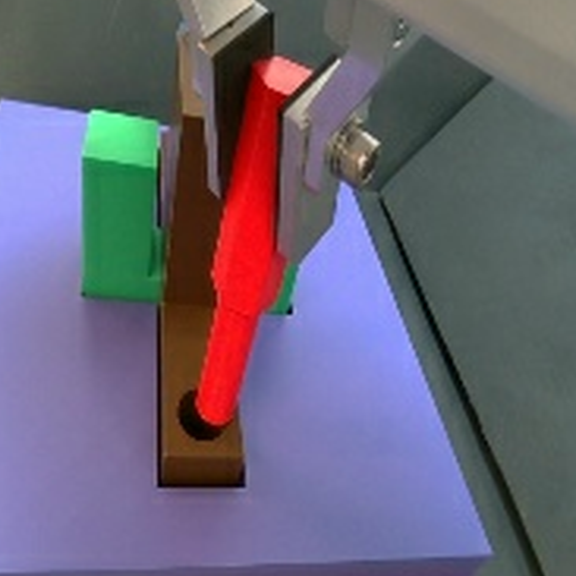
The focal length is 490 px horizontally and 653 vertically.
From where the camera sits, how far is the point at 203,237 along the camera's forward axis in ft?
0.661

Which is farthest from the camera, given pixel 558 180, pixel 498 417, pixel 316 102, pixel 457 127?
pixel 457 127

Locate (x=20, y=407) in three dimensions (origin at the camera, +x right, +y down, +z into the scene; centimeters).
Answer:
(-10.2, 3.4, 17.8)

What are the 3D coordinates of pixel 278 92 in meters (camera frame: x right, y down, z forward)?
(-0.003, -0.038, 0.129)

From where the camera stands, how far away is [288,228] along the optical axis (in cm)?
14.0

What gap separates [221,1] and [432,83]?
1.159ft

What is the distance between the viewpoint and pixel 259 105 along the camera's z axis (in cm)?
13.4

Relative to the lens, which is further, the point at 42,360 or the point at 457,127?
the point at 457,127

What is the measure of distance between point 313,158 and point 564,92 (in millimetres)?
63

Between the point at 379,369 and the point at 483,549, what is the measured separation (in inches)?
2.90

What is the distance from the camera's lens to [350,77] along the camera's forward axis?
0.104 m

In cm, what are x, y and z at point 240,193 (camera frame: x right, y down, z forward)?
(-1.4, -2.1, 14.7)

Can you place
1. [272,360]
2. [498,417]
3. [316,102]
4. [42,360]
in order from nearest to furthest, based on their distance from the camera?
[316,102] → [42,360] → [272,360] → [498,417]

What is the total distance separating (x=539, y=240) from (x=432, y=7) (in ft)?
1.016

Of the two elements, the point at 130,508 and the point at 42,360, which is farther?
the point at 42,360

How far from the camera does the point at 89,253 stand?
21.0 cm

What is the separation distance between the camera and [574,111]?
0.065 m

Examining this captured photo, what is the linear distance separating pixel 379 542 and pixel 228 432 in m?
0.066

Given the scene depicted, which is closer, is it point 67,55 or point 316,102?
point 316,102

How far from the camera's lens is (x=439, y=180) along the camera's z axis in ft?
1.377

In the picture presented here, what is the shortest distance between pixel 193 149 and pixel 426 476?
0.462ft

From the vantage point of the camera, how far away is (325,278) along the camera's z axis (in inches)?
10.90

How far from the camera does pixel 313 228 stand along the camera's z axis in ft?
0.471
